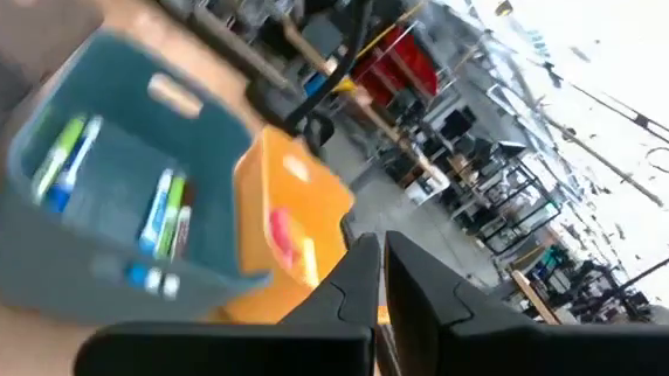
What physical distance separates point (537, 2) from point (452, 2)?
2.871 feet

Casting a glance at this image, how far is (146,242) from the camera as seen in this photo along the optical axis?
26.6 centimetres

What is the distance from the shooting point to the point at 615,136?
378.0 centimetres

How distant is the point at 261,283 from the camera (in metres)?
0.227

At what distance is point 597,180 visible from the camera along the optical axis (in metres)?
3.917

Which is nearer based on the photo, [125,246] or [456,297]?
[456,297]

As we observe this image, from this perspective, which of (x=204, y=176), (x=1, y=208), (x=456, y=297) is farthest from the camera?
(x=204, y=176)

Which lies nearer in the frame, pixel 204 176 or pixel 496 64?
pixel 204 176

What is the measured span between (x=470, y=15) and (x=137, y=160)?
4634mm

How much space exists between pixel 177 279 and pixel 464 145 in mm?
4632

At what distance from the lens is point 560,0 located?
3647mm

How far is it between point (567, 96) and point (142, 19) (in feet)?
14.912

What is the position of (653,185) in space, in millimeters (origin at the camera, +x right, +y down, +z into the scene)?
(2993, -28, 3460)

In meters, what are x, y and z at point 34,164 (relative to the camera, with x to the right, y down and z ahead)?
(-0.195, -0.016, 0.246)

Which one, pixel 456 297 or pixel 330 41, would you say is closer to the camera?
pixel 456 297

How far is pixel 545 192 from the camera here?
4.294m

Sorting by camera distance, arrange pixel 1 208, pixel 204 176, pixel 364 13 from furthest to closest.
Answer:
pixel 364 13, pixel 204 176, pixel 1 208

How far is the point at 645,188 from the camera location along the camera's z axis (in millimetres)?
3513

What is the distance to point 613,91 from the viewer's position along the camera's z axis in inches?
146.47

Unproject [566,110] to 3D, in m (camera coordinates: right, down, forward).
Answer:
(2.561, -0.859, 4.082)

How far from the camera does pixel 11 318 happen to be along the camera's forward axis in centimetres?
18.5

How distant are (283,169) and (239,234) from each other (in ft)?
0.473

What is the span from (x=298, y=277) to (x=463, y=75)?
464.4cm
